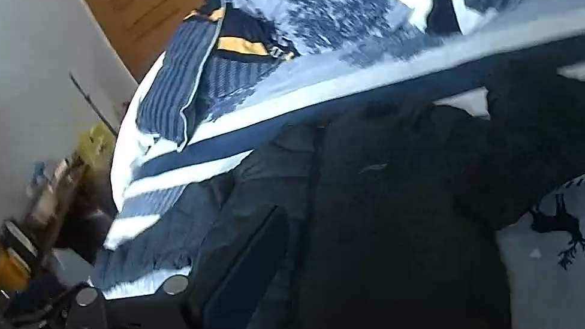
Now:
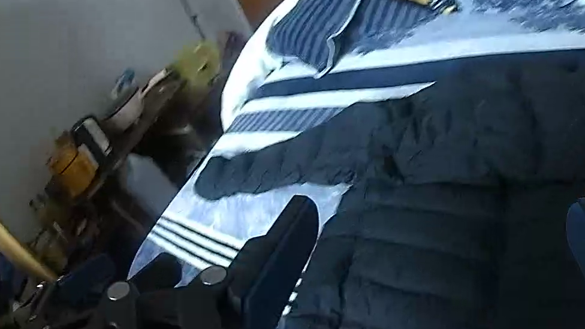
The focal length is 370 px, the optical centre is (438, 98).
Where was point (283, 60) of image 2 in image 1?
[153, 136]
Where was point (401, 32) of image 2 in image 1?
[246, 90]
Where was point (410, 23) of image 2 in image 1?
[254, 78]
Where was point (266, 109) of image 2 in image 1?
[142, 191]
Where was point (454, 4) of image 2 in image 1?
[292, 49]
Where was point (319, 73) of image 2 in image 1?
[179, 147]
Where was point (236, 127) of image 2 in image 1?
[123, 213]
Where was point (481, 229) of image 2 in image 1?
[275, 313]
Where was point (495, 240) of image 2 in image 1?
[286, 324]
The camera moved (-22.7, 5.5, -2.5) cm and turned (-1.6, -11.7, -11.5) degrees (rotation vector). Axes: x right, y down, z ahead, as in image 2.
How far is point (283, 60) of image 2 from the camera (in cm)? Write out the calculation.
Same point in image 1: (153, 136)
Lens distortion: too large to triangulate
Estimated depth ≈ 119.7 cm
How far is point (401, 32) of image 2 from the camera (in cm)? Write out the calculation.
Same point in image 1: (246, 90)
Lens distortion: too large to triangulate
Estimated depth ≈ 110.9 cm
